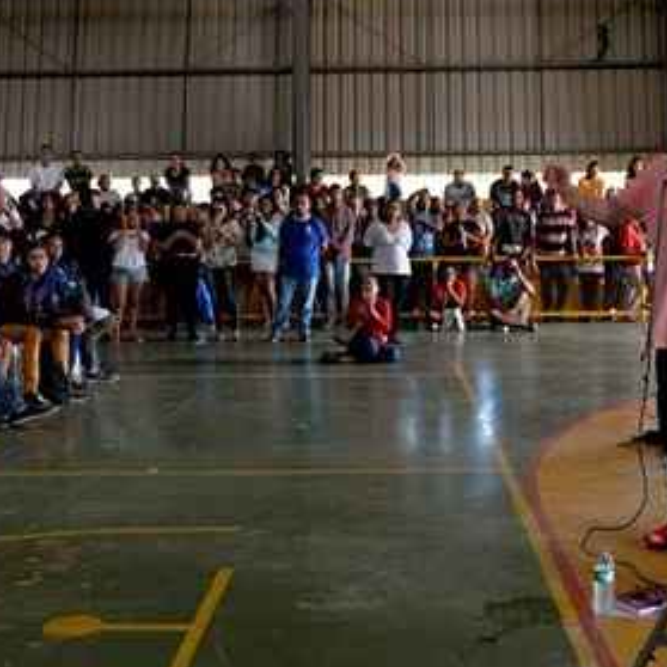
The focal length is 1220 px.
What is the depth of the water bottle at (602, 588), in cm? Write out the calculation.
Opposite edges: (604, 552), (602, 616)
Actual span ≈ 15.5 cm
Span in the image = √((604 − 602)² + (616 − 552)²) = 64 px
Depth = focal length × actual span ÷ span in the image = 1220 × 15.5 ÷ 64 = 295.5 cm
